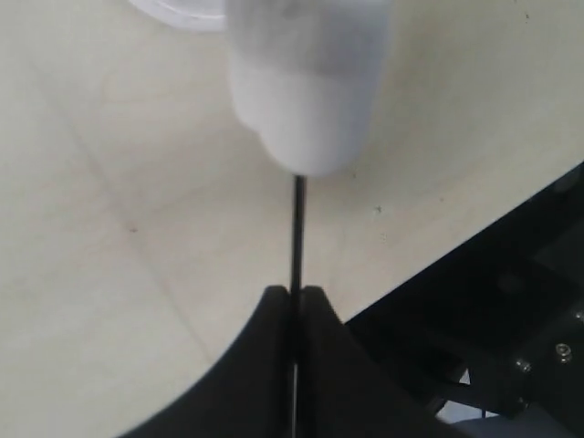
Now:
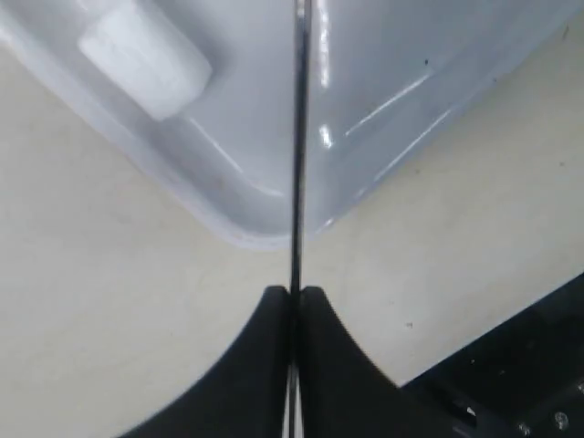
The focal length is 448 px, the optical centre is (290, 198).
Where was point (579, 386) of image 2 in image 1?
[578, 314]
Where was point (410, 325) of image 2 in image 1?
[378, 209]
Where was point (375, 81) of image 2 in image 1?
out of view
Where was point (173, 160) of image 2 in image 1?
out of view
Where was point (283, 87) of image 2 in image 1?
out of view
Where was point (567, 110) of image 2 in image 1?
out of view
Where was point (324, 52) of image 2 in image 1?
out of view
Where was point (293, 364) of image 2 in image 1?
on the gripper
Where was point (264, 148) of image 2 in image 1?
out of view
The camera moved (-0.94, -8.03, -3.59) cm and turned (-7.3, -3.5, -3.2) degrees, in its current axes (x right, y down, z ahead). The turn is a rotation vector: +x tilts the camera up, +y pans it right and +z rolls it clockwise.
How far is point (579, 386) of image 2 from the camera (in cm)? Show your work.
Same point in image 1: (578, 314)
Lens distortion: small
Corrected for the turn = (578, 314) rotated by (7.3, 3.5, 3.2) degrees = (604, 275)
Disparity in y = 275 − 386 = -111 px
Pixels from centre = 275 − 198 = 77 px
Depth = (focal length × move down − pixels from centre × move ahead) ÷ disparity = (448 × (-8.03) − 77 × (-3.59)) ÷ (-111) = (-3597.44 − (-276.43)) ÷ (-111) = -3321.01 ÷ (-111) = 29.9 cm
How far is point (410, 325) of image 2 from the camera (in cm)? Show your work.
Same point in image 1: (378, 209)
Lens distortion: small
Corrected for the turn = (378, 209) rotated by (7.3, 3.5, 3.2) degrees = (408, 157)
Disparity in y = 157 − 325 = -168 px
Pixels from centre = 157 − 198 = -41 px
Depth = (focal length × move down − pixels from centre × move ahead) ÷ disparity = (448 × (-8.03) − (-41) × (-3.59)) ÷ (-168) = (-3597.44 − 147.19) ÷ (-168) = -3744.63 ÷ (-168) = 22.3 cm
